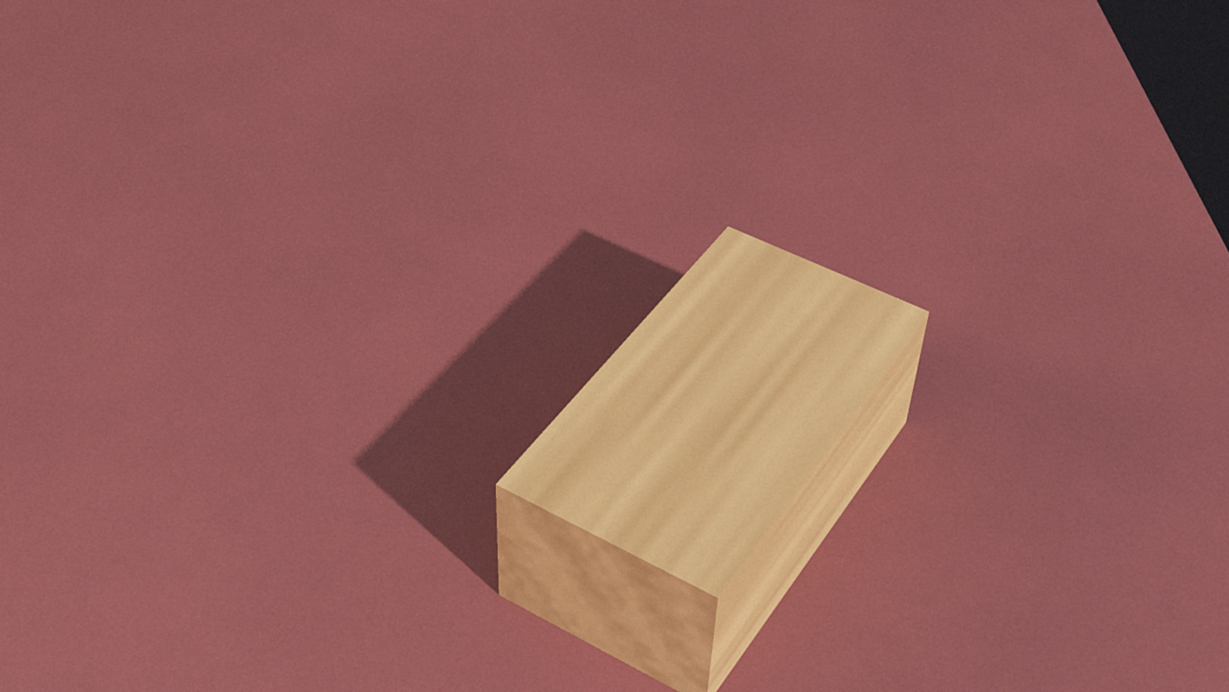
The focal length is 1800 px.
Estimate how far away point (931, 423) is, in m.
0.294
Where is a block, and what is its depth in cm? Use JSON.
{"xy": [707, 460], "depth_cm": 25.3}
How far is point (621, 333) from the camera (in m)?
0.307
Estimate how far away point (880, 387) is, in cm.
26.8
